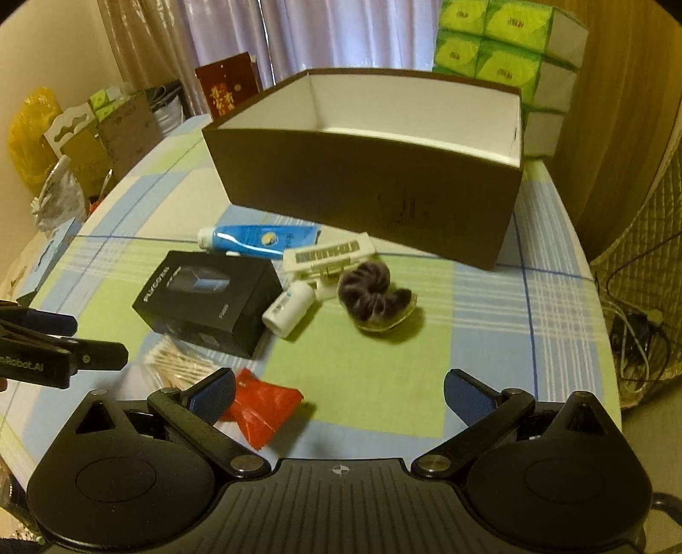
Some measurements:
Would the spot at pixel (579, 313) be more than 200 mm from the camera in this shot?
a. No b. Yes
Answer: b
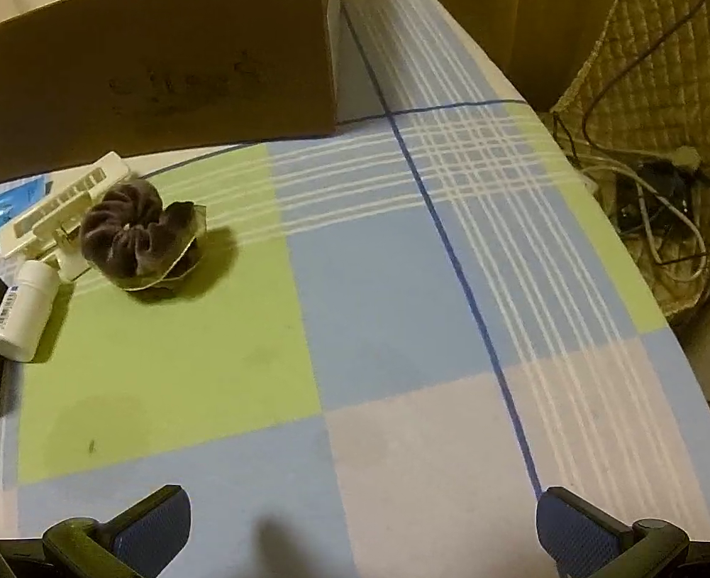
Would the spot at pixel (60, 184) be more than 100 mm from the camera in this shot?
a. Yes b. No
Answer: a
